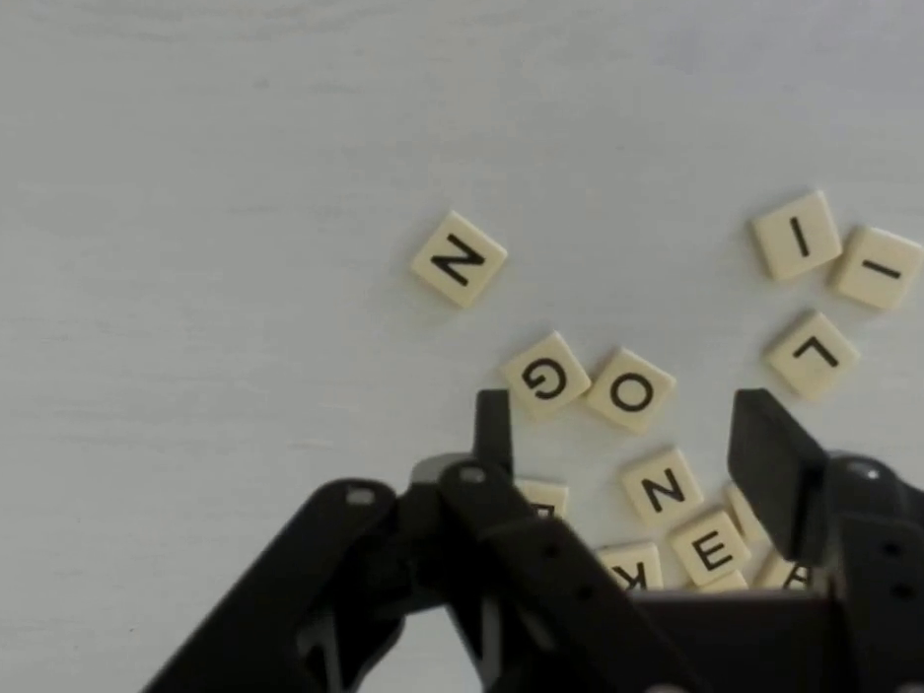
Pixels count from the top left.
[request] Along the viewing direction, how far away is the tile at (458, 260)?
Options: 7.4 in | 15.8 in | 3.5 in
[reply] 7.4 in
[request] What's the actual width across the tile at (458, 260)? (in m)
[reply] 0.019 m
